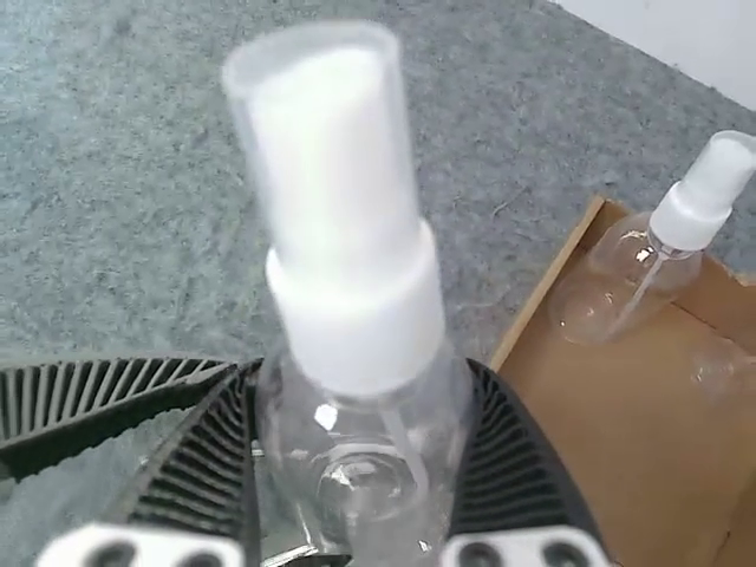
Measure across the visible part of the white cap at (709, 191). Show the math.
Physical size ≈ 2.7 cm
Endpoints: (686, 174), (731, 207)
Size in the image = √((731 − 686)² + (207 − 174)²) = 56 px
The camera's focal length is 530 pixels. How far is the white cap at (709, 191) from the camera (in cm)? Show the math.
Depth = focal length × physical size ÷ size in the image = 530 × 2.7 ÷ 56 = 25.6 cm
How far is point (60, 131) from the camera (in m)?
0.40
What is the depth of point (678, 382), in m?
0.37
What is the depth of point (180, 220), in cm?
37.9
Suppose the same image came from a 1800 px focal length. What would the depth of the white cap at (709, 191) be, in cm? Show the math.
Depth = focal length × physical size ÷ size in the image = 1800 × 2.7 ÷ 56 = 86.8 cm
